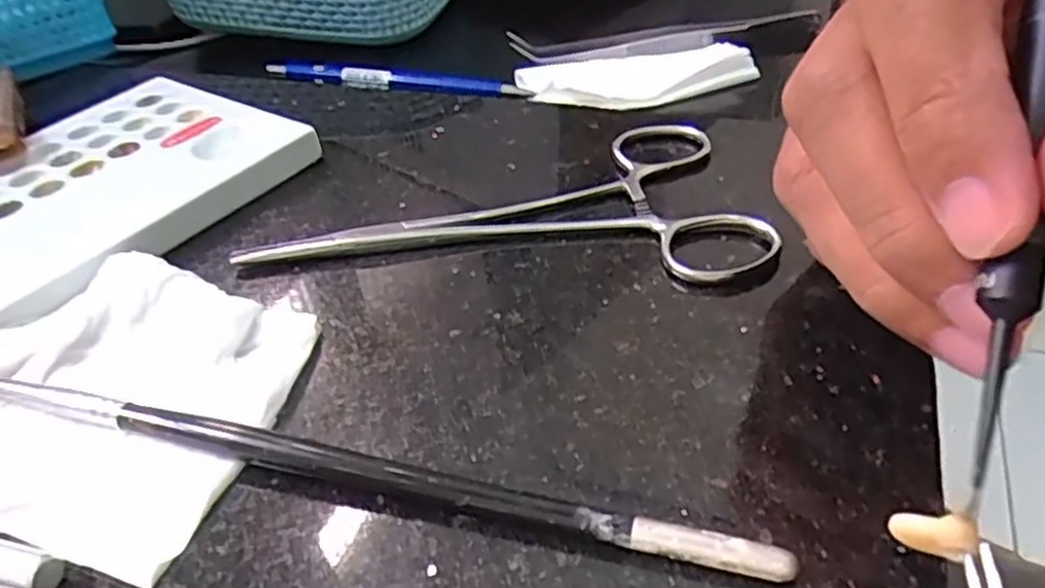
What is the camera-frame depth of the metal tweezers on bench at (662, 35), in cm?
34.9
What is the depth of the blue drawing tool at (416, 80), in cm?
34.5
